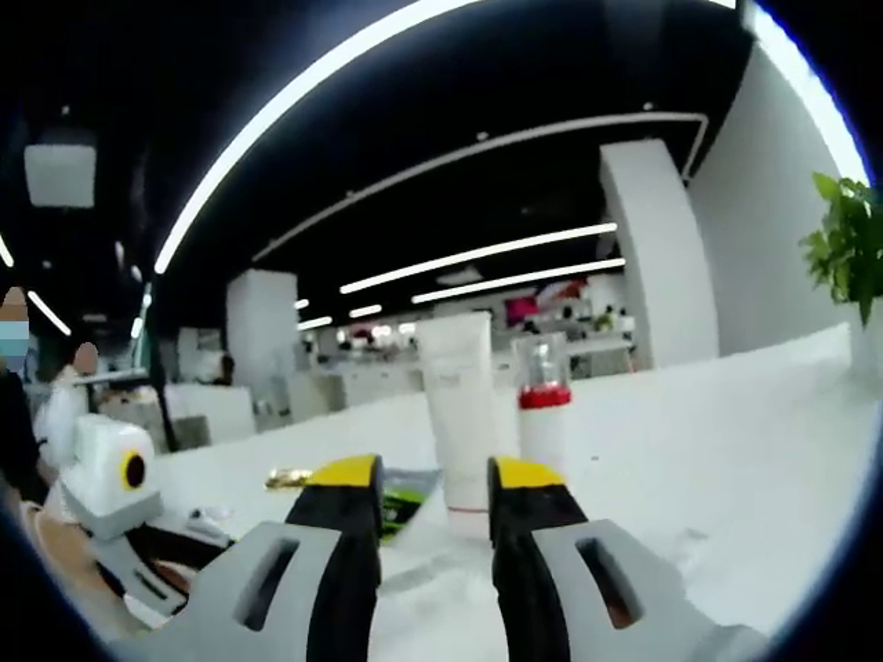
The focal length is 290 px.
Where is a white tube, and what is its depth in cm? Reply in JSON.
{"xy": [455, 344], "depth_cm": 21.5}
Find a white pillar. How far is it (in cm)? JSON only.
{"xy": [660, 242], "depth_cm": 178.2}
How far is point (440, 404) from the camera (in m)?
0.212
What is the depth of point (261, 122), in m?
1.371
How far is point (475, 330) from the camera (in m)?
0.212
